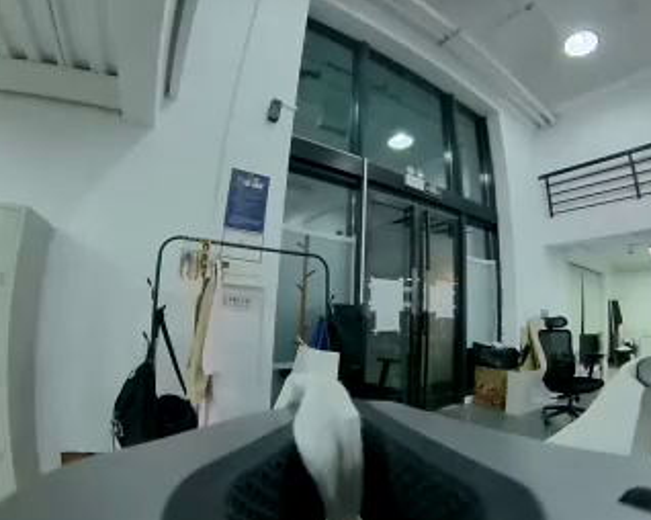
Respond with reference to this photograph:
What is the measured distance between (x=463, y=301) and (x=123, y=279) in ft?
12.213

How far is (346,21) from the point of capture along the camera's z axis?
3289 mm

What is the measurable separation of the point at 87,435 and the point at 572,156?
24.366ft

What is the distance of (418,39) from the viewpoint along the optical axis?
3692 mm

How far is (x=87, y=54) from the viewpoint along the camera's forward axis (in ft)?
5.141

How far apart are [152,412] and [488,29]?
19.608 feet

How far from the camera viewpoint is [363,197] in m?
3.187

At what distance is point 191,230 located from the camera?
209.1cm

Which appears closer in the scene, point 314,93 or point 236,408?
point 236,408

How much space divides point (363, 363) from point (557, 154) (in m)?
5.376

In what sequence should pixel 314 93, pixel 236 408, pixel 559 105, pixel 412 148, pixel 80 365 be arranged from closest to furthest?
pixel 80 365 < pixel 236 408 < pixel 314 93 < pixel 412 148 < pixel 559 105

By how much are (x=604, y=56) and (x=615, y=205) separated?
2562 millimetres

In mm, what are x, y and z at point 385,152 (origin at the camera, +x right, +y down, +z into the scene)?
(748, -1347, 3699)

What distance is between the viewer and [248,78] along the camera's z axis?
2418 mm

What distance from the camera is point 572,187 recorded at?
459.3cm

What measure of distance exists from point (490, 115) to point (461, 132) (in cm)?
92.7

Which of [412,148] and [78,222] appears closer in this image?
[78,222]

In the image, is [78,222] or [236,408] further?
[236,408]

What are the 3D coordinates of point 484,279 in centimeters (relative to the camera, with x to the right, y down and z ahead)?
(231.4, 29.5, 421.2)

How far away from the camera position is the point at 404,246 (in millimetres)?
3557

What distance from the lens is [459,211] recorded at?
400.0cm

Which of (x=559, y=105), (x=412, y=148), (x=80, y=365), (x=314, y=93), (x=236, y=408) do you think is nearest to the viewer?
(x=80, y=365)

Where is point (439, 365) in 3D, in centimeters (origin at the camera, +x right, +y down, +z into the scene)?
(139.0, 131.3, 358.9)
